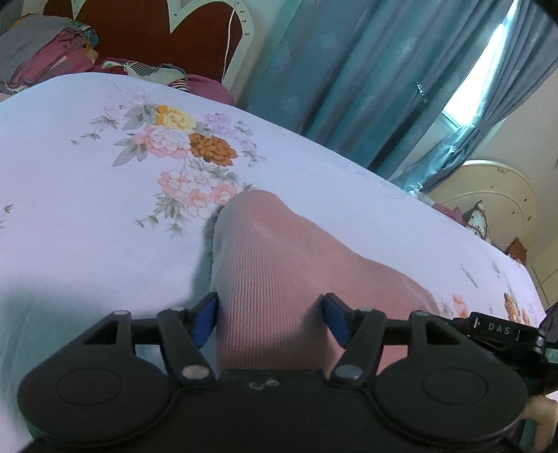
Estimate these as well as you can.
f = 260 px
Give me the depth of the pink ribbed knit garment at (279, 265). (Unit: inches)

6.0

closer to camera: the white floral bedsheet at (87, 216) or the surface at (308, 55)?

white floral bedsheet at (87, 216)

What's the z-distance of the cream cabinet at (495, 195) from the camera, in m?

1.347

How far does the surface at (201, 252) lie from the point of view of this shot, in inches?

8.1

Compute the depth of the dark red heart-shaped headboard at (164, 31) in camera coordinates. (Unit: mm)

860

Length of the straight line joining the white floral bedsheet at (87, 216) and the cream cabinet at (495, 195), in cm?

212.6

